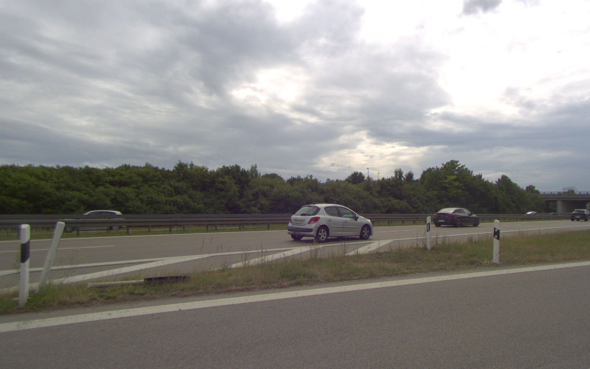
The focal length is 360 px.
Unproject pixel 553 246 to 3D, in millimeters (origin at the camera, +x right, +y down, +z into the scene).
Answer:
(8968, 2069, 12259)

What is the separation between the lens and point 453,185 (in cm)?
7669

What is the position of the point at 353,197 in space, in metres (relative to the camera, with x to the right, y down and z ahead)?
(8.85, 1.95, 55.16)

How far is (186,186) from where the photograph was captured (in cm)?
4125

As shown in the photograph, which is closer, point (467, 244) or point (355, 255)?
point (355, 255)

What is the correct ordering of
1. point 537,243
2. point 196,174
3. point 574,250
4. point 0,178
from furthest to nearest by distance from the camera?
1. point 196,174
2. point 0,178
3. point 537,243
4. point 574,250

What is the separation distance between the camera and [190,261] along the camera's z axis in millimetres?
8341

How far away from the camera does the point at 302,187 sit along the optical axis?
50.2 metres

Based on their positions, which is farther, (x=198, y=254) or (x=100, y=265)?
(x=198, y=254)

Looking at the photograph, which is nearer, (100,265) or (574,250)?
(100,265)

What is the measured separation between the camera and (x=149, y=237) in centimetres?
1436

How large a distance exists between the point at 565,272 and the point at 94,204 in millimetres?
34373

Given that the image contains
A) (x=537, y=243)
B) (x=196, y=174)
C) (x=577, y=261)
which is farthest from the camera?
(x=196, y=174)

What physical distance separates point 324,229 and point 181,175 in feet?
111

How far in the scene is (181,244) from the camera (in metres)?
11.8

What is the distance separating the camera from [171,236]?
49.3 ft

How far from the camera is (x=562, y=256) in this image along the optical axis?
9.82 m

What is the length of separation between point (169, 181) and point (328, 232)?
2934cm

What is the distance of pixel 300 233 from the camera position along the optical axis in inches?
522

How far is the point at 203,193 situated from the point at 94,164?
451 inches

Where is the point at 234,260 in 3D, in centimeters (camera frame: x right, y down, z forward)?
(-144, 174, 858)

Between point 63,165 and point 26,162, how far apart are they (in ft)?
9.41

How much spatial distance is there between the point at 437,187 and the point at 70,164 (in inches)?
2678
